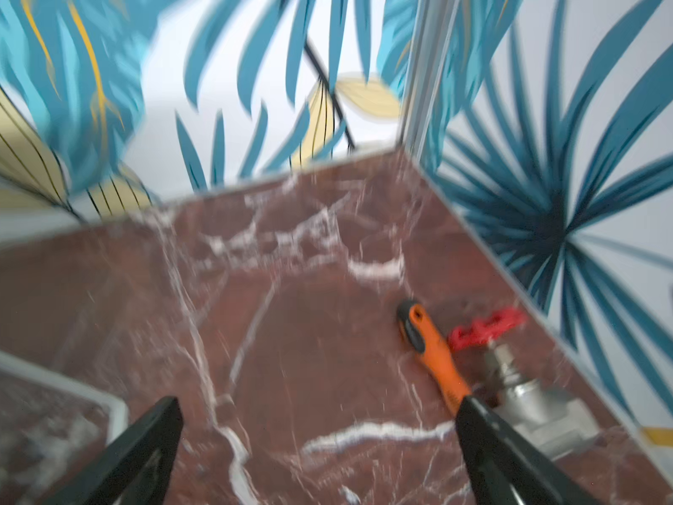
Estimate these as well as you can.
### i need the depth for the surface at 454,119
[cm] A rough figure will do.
Close to 41 cm.

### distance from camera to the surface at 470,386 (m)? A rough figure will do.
The surface at 470,386 sits about 0.26 m away.

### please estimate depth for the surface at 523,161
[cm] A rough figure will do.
The surface at 523,161 sits about 32 cm away.

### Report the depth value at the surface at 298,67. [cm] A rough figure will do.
37 cm from the camera.

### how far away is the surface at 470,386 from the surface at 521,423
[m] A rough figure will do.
Somewhere around 0.05 m.

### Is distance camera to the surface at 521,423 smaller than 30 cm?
Yes

